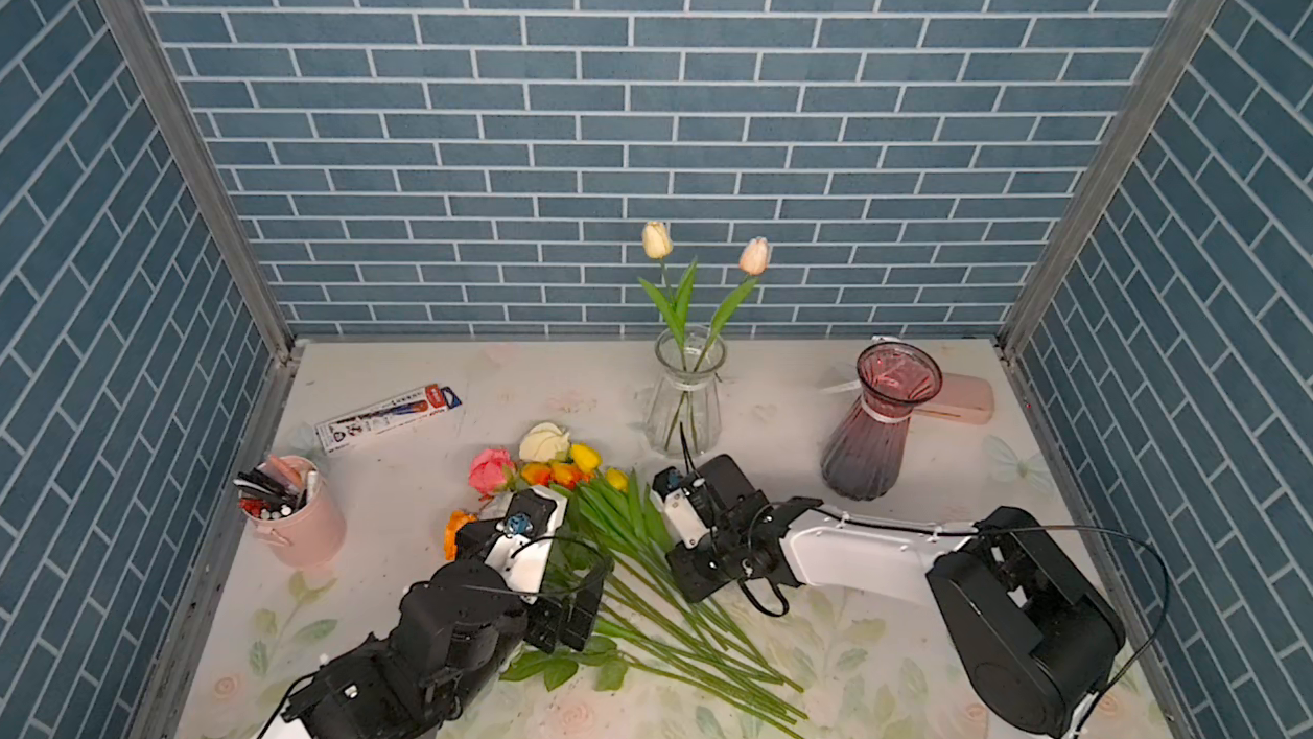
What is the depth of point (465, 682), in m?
0.557
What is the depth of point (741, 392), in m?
1.161
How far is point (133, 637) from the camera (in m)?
0.897
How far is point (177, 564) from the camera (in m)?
0.983
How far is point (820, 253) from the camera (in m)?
1.139
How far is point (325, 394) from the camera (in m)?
1.172
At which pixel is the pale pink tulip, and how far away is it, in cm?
(754, 259), 93.5 cm
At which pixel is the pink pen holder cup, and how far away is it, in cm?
(291, 507), 89.6 cm
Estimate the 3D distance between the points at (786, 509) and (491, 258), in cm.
63.0
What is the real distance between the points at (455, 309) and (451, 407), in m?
0.179
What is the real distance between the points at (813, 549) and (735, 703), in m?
0.304
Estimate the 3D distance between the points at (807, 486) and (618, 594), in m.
0.317
